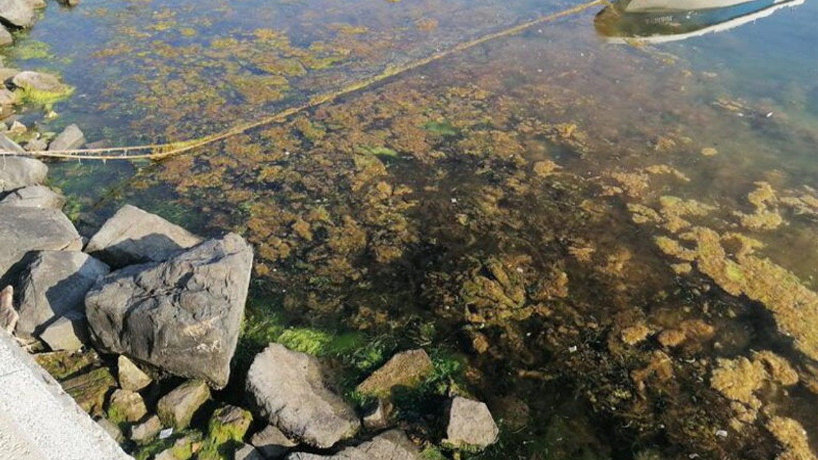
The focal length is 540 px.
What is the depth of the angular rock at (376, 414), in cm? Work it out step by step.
Edges: (388, 399), (366, 428)
True span ≈ 25.5 cm
Apparent span = √((388 - 366)² + (428 - 399)²) = 36 px
Depth = focal length × true span / apparent span = 540 × 25.5 / 36 = 382.5 cm
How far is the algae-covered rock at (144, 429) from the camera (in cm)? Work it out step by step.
Edges: (130, 439), (161, 422)
True span ≈ 23.7 cm
Apparent span = √((161 - 130)² + (439 - 422)²) = 35 px
Depth = focal length × true span / apparent span = 540 × 23.7 / 35 = 365.7 cm
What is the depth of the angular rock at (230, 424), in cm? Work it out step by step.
Edges: (208, 422), (251, 422)
True span ≈ 29.7 cm
Apparent span = 251 - 208 = 43 px
Depth = focal length × true span / apparent span = 540 × 29.7 / 43 = 373.0 cm
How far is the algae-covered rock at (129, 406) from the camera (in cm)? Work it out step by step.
Edges: (106, 410), (147, 410)
True span ≈ 28.7 cm
Apparent span = 147 - 106 = 41 px
Depth = focal length × true span / apparent span = 540 × 28.7 / 41 = 378.0 cm
